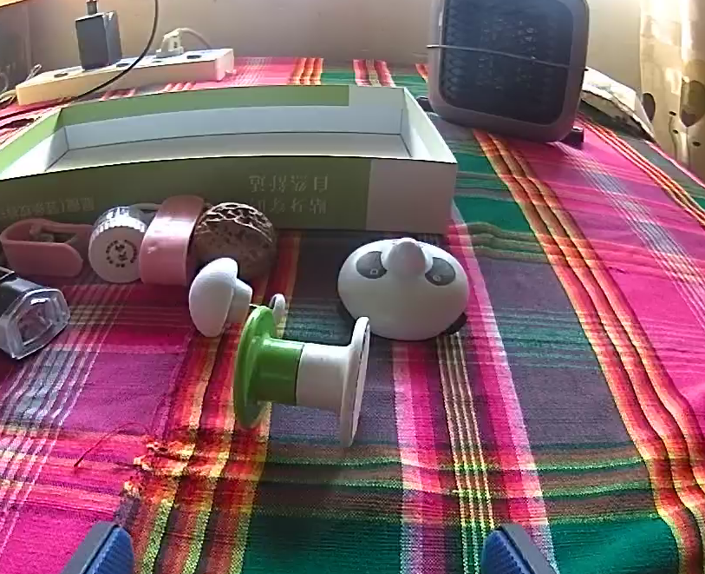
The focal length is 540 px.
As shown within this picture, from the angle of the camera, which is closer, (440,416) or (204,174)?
(440,416)

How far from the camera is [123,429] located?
5.44 inches

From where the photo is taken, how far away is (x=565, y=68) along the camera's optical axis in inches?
13.49

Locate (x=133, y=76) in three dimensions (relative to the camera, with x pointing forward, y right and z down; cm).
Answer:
(51.8, -22.8, -23.9)

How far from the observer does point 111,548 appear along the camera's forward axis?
0.295ft

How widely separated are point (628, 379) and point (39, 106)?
59.7 cm

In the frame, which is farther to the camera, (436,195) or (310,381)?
(436,195)

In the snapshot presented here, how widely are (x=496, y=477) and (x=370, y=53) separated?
0.67m

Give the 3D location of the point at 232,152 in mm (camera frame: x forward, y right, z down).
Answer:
(320, -72, -85)

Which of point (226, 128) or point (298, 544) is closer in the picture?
point (298, 544)

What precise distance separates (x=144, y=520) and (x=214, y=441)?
0.03 m

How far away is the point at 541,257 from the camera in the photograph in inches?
9.23

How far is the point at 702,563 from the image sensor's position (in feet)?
0.35

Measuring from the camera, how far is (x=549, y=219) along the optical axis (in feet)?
0.89

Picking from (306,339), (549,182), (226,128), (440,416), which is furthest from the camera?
(226,128)

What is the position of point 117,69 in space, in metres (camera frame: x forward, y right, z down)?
(0.513, -0.246, -0.249)

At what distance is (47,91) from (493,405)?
59.7cm

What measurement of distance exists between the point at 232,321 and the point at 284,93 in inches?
8.55

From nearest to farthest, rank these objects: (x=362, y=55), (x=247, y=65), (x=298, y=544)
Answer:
(x=298, y=544), (x=247, y=65), (x=362, y=55)

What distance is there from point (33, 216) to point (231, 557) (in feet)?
0.63

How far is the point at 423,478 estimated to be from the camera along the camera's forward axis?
130mm

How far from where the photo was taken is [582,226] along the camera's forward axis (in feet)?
0.88

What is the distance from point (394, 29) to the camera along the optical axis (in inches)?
26.34
